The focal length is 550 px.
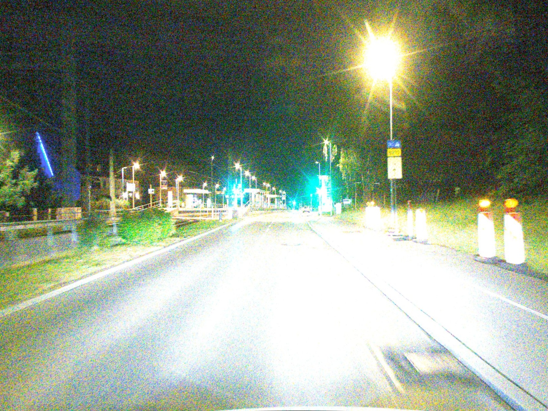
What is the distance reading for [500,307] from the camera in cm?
778

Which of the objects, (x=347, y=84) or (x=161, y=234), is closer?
(x=161, y=234)

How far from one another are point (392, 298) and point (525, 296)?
83.1 inches

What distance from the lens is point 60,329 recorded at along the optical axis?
696 centimetres

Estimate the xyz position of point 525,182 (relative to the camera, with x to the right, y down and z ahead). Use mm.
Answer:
(9847, -871, 21207)

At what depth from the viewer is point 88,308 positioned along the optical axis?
327 inches

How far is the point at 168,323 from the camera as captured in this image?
735 centimetres

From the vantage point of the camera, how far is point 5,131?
44886 mm

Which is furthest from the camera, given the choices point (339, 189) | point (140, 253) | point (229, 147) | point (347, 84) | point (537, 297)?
point (339, 189)

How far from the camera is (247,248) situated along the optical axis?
785 inches

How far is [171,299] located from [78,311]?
1564mm

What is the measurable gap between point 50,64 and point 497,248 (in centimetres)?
1316

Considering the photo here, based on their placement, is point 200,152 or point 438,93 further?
point 200,152

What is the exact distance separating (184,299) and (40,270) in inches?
160

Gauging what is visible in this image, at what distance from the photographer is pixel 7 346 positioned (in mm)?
6155

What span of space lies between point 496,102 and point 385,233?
10726mm

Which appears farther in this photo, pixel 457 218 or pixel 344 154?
pixel 344 154

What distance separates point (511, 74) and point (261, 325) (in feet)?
66.0

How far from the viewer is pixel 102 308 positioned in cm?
830

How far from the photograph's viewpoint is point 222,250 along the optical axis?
18856 millimetres

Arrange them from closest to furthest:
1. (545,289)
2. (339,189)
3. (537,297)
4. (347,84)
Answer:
(537,297)
(545,289)
(347,84)
(339,189)

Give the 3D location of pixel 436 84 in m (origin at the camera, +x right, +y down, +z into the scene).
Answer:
(13.64, -9.67, 45.82)

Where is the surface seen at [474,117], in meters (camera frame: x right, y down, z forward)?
(12.13, -5.09, 32.93)
